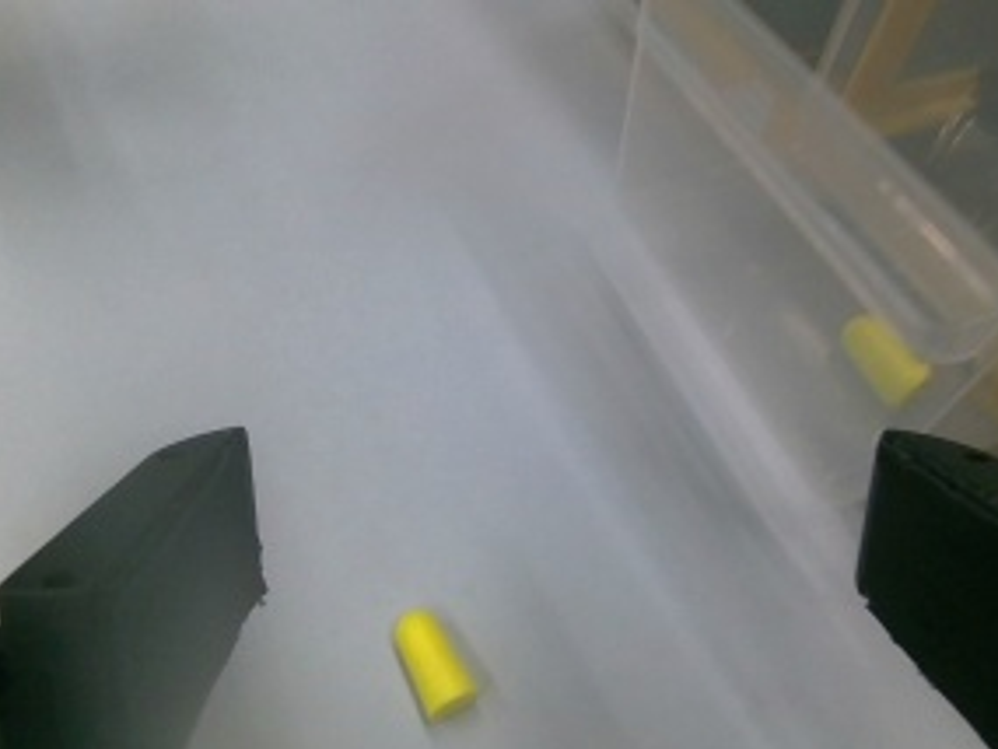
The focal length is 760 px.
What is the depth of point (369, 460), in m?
0.210
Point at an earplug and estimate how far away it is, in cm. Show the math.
Location: (439, 663)
Edge pixels: (410, 609), (457, 714)
Apparent size = √((457 - 410)² + (714 - 609)²) = 115 px
True size ≈ 2.6 cm
Depth = focal length × true size / apparent size = 760 × 2.6 / 115 = 17.2 cm
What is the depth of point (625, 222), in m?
0.256
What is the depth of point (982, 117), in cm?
20.3
